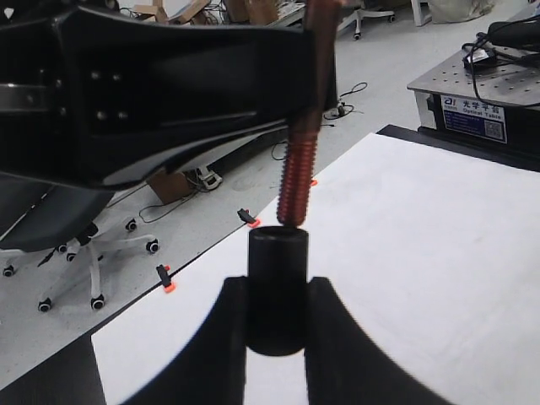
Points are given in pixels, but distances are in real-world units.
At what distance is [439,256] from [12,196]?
1.48m

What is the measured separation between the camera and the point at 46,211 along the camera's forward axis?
59.79 inches

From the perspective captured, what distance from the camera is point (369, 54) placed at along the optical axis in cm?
247.2

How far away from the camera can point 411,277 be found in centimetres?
45.7

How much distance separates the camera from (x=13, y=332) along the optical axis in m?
1.65

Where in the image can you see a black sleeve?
[277,287]

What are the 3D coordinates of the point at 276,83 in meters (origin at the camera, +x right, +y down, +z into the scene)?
(0.000, -0.027, 0.111)

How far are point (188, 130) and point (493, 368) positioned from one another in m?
0.36

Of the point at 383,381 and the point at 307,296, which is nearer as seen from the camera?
the point at 383,381

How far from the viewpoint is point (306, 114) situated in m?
0.11

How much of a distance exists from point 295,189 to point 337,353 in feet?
0.15

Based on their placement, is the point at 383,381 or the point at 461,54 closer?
the point at 383,381

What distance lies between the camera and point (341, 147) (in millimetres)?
1793

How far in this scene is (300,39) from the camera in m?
0.11

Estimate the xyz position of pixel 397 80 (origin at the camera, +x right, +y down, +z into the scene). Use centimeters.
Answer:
(60.8, -51.6, 207.5)

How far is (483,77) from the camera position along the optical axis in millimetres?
634

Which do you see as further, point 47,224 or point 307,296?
point 47,224

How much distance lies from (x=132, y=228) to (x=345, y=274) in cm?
164.1
